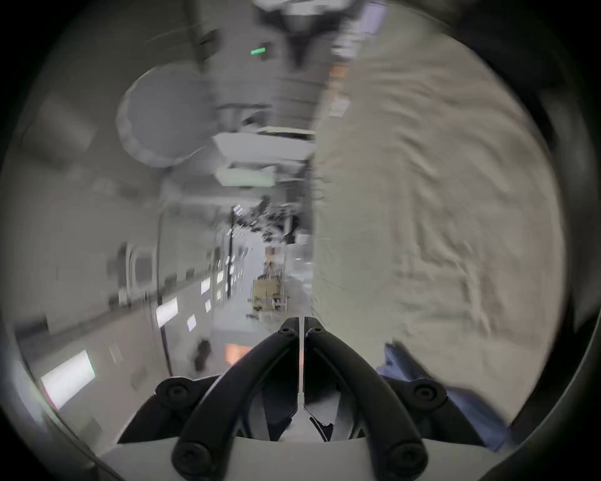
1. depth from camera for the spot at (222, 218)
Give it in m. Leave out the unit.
7.183
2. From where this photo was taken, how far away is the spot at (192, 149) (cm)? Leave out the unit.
117.2
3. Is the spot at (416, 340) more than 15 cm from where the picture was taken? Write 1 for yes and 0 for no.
1
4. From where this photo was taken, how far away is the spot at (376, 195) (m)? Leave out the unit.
0.460
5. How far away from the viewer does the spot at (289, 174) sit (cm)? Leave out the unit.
455.4
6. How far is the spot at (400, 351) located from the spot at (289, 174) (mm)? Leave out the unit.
4740
